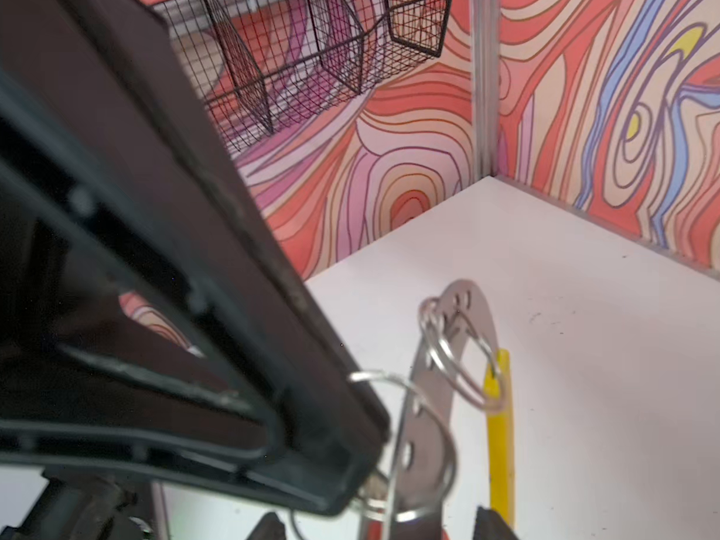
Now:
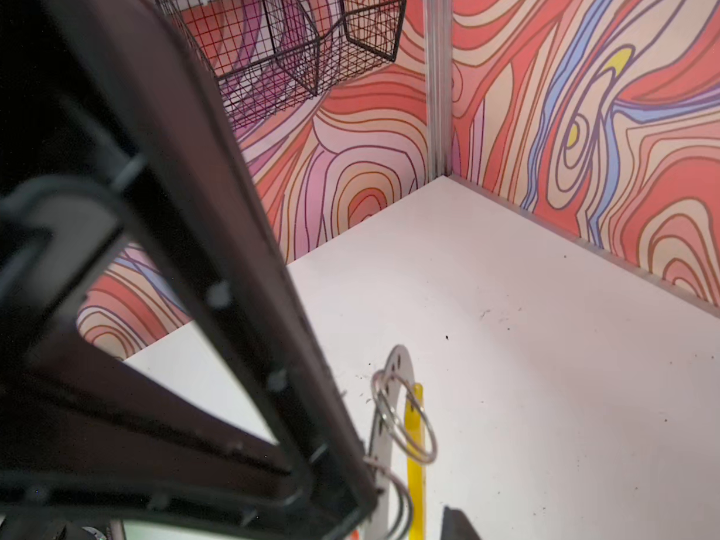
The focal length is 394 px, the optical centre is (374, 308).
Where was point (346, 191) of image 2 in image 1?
[389, 194]
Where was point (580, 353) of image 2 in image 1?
[643, 360]
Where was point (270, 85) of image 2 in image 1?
[315, 87]
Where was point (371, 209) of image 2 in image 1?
[413, 212]
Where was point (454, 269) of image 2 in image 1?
[501, 271]
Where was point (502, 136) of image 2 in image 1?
[553, 132]
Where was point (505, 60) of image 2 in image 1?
[557, 52]
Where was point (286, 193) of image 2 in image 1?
[329, 196]
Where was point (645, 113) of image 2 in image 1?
[719, 96]
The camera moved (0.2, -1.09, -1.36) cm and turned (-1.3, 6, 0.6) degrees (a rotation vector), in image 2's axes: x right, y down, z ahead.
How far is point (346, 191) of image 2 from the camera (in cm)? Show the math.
Match in image 1: (389, 194)
Lens distortion: small
Without the rotation = (389, 194) rotated by (1.3, -6, -0.6) degrees = (346, 184)
Shift in y = 184 - 191 = -7 px, too small to triangulate
Estimated depth ≈ 75.5 cm
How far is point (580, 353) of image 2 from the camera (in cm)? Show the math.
Match in image 1: (643, 360)
Lens distortion: small
Without the rotation = (643, 360) rotated by (1.3, -6, -0.6) degrees = (586, 346)
Shift in y = 346 - 353 = -7 px, too small to triangulate
Estimated depth ≈ 49.8 cm
